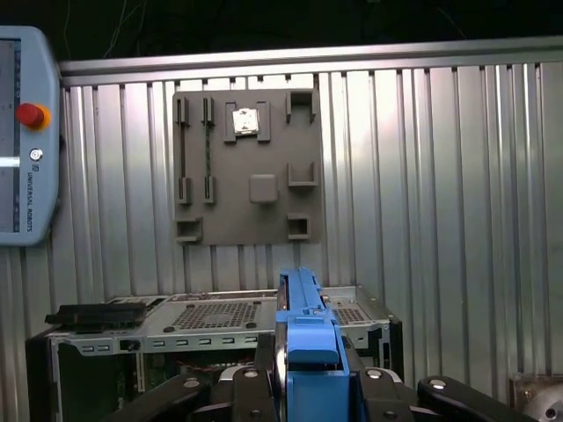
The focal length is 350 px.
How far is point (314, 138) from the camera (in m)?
0.494
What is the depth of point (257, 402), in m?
0.095
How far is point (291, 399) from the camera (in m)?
0.114
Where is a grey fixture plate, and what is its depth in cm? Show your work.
Position in the image: (246, 167)
Edge pixels: (245, 90), (248, 245)
Size in the image = sqrt((248 - 245)**2 + (245 - 90)**2) = 155 px
Real size ~ 21.9 cm
Depth = focal length * real size / size in the image = 350 * 21.9 / 155 = 49.5 cm
